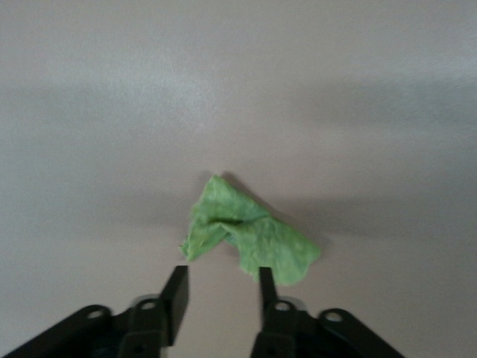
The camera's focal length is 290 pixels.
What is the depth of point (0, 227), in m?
0.31
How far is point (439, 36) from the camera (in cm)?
20.3
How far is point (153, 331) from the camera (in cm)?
9.5
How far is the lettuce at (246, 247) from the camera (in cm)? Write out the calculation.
Actual span ≈ 10.9 cm
Edge pixels: (191, 209), (296, 282)
Span in pixels = √((296 - 191)² + (282 - 209)²) = 128 px
Distance = focal length · actual span / span in pixels = 290 · 10.9 / 128 = 24.7 cm
